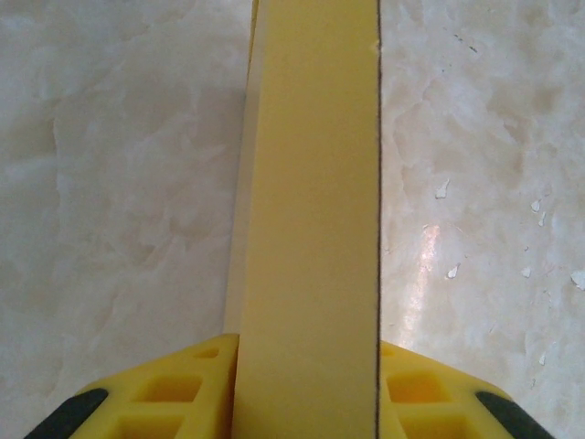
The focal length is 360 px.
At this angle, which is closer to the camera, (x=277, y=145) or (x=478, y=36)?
(x=277, y=145)

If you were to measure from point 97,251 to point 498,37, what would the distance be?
31.0cm

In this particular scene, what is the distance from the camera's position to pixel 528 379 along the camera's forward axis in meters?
0.222

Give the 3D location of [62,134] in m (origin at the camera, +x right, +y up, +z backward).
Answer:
(-0.123, 0.048, -0.195)

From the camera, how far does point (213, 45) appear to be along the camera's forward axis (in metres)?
0.221

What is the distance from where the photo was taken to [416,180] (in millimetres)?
231

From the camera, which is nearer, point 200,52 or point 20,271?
point 20,271

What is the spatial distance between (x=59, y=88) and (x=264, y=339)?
0.675ft

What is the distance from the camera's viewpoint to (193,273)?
0.644 feet

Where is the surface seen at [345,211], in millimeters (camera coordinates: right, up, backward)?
(11, 2, -67)

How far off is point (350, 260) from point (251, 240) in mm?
19

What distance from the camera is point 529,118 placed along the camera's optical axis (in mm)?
257

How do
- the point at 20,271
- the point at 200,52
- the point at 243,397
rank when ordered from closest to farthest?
the point at 243,397 < the point at 20,271 < the point at 200,52

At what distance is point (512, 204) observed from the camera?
24.2cm

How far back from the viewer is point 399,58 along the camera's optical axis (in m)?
0.245

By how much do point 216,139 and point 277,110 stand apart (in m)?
0.147

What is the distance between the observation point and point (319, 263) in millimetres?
66
